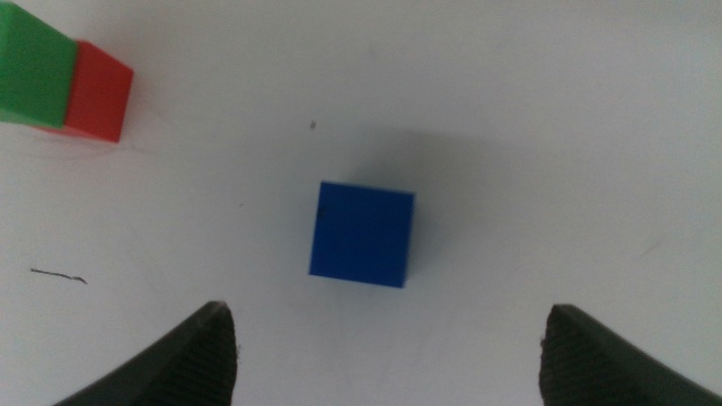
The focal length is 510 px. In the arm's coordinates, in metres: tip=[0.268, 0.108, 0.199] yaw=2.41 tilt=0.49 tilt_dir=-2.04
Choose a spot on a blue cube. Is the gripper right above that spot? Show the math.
Blue cube: at (362, 236)
Where the gripper would land: (416, 291)
Error right in the image ≈ -0.024 m
Error up in the image ≈ 0.031 m
Image right, in the arm's axes = (cos(yaw), sin(yaw)) = (cos(2.41), sin(2.41)) = (-0.744, 0.668)
Image up, in the arm's axes = (-sin(yaw), cos(yaw)) = (-0.668, -0.744)
Move = error right × image right + error up × image up = -0.024 × (-0.744, 0.668) + 0.031 × (-0.668, -0.744) = (-0.003, -0.039) m
Target = tip + move = (0.268, 0.108) + (-0.003, -0.039) = (0.265, 0.069) m
Distance to move = √((-0.003)² + (-0.039)²) = 0.039 m
Lined up (within 0.02 m)? 0.039 ≥ 0.02, so no
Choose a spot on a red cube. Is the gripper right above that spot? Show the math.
Red cube: at (102, 74)
Where the gripper would land: (416, 291)
Error right in the image ≈ -0.180 m
Error up in the image ≈ 0.125 m
Image right, in the arm's axes = (cos(yaw), sin(yaw)) = (cos(2.41), sin(2.41)) = (-0.744, 0.668)
Image up, in the arm's axes = (-sin(yaw), cos(yaw)) = (-0.668, -0.744)
Move = error right × image right + error up × image up = -0.180 × (-0.744, 0.668) + 0.125 × (-0.668, -0.744) = (0.050, -0.213) m
Target = tip + move = (0.268, 0.108) + (0.050, -0.213) = (0.318, -0.105) m
Distance to move = √(0.050² + (-0.213)²) = 0.219 m
Lined up (within 0.02 m)? 0.219 ≥ 0.02, so no
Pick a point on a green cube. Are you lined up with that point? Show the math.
Green cube: at (38, 51)
Where the gripper would land: (416, 291)
Error right in the image ≈ -0.180 m
Error up in the image ≈ 0.120 m
Image right, in the arm's axes = (cos(yaw), sin(yaw)) = (cos(2.41), sin(2.41)) = (-0.744, 0.668)
Image up, in the arm's axes = (-sin(yaw), cos(yaw)) = (-0.668, -0.744)
Move = error right × image right + error up × image up = -0.180 × (-0.744, 0.668) + 0.120 × (-0.668, -0.744) = (0.054, -0.210) m
Target = tip + move = (0.268, 0.108) + (0.054, -0.210) = (0.322, -0.102) m
Distance to move = √(0.054² + (-0.210)²) = 0.217 m
Lined up (within 0.02 m)? 0.217 ≥ 0.02, so no
